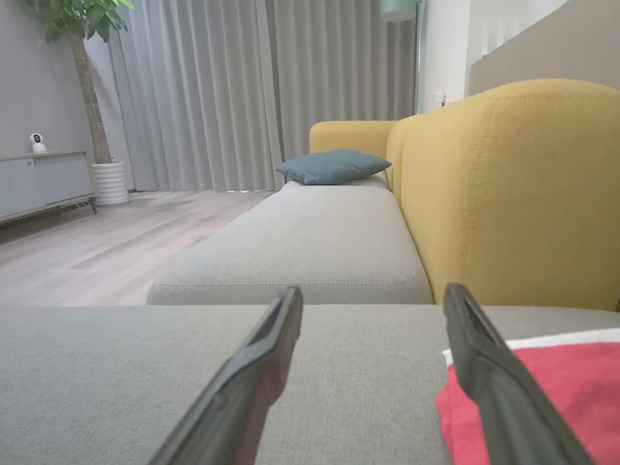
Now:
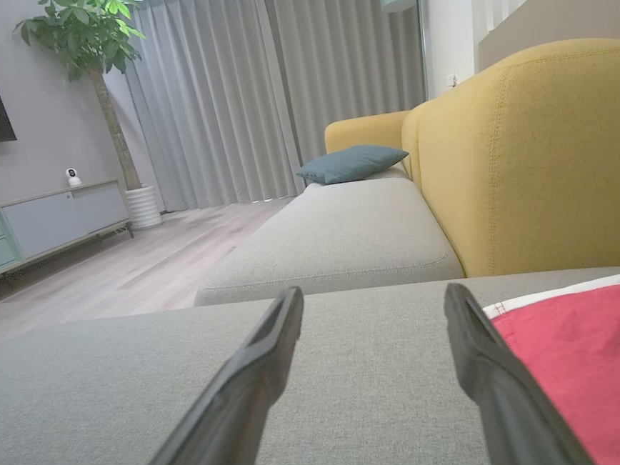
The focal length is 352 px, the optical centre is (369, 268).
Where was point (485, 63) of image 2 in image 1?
[475, 88]
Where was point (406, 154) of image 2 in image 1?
[389, 164]
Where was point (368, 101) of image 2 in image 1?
[357, 105]
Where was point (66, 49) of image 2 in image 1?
[46, 8]
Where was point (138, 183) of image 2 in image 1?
[108, 157]
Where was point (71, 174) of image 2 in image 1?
[36, 140]
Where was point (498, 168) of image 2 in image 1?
[476, 198]
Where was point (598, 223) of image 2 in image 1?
[566, 263]
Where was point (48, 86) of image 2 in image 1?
[22, 44]
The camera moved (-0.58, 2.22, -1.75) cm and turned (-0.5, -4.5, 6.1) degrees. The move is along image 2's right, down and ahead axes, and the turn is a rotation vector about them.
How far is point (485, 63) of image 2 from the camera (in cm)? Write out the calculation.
In image 1: (475, 88)
Lens distortion: small
Without the rotation = (475, 88) rotated by (0.5, 4.5, -6.1) degrees = (486, 67)
Disparity in y = 67 − 63 = 4 px, too small to triangulate
Depth ≈ 157.2 cm
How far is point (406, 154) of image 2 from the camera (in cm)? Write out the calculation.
In image 1: (389, 164)
Lens distortion: small
Without the rotation = (389, 164) rotated by (0.5, 4.5, -6.1) degrees = (405, 157)
Disparity in y = 157 − 154 = 3 px, too small to triangulate
Depth ≈ 184.3 cm
